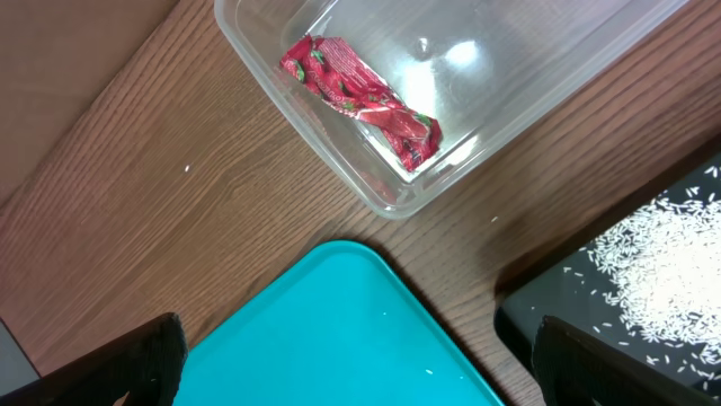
- What is the projected distance from the fingertips to the red snack wrapper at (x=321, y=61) along the approach direction?
- 8.7 inches
- What's the left-right and up-down distance between where the gripper is pointing and the red snack wrapper?
- left by 1.1 inches, then up by 2.1 inches
- Estimate how much forward motion is left before the fingertips come level with the teal tray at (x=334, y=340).
- 7.7 inches
